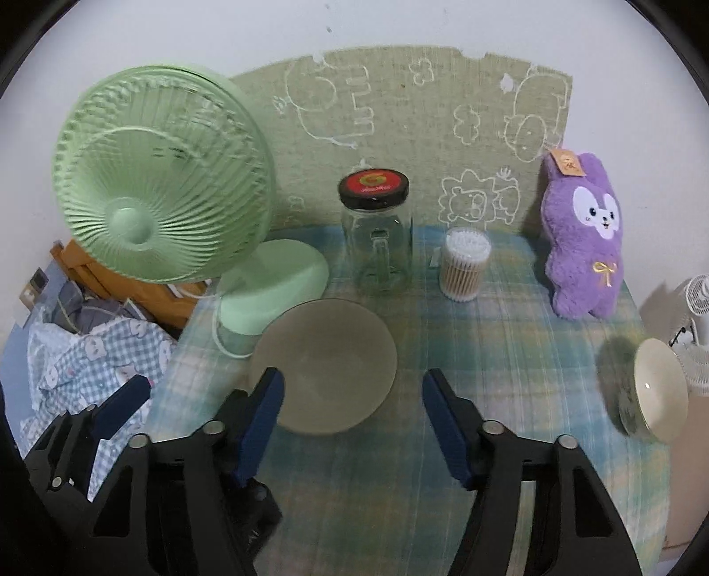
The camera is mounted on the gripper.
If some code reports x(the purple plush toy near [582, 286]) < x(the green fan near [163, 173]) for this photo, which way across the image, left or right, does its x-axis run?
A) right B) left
B
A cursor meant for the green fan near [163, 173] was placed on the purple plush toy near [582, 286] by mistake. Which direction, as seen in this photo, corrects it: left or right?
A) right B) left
B
